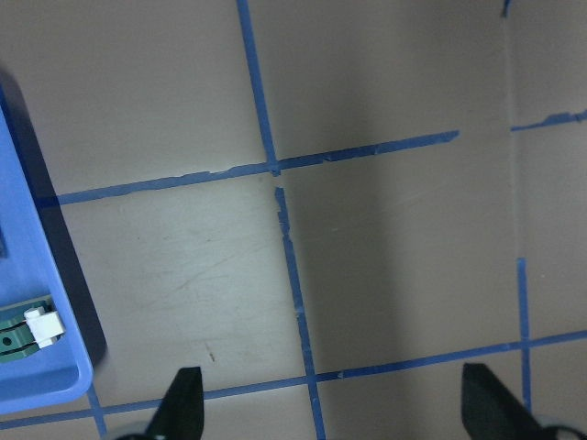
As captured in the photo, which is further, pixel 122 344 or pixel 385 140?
pixel 122 344

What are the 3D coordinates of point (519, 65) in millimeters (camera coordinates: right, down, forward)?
(208, -147, 407)

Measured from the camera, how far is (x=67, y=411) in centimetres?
47.0

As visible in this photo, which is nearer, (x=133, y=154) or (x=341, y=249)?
(x=133, y=154)

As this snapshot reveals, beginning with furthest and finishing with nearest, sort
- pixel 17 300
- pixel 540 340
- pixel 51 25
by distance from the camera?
pixel 540 340, pixel 17 300, pixel 51 25

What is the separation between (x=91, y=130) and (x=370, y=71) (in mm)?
263

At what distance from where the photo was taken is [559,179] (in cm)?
44.3

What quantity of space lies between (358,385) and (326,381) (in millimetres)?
37

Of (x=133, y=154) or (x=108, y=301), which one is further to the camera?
(x=108, y=301)

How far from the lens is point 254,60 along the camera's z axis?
388 millimetres

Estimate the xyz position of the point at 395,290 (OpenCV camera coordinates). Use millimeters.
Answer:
(102, 76, 461)

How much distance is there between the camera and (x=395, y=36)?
1.283 feet

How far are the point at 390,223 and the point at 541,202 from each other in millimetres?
162

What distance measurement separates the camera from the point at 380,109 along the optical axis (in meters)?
0.407

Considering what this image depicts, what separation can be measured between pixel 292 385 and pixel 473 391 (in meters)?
0.382

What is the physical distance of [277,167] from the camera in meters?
0.414

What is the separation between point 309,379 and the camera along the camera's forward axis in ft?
1.565

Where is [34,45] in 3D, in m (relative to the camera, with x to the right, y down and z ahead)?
(-0.234, -0.153, 0.375)

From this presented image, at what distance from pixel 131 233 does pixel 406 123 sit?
0.289 meters

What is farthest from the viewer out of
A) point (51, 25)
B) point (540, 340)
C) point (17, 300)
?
point (540, 340)

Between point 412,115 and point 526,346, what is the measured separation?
29.8cm

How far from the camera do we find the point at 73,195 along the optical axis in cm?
41.0

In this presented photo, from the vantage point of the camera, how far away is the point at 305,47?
388 millimetres
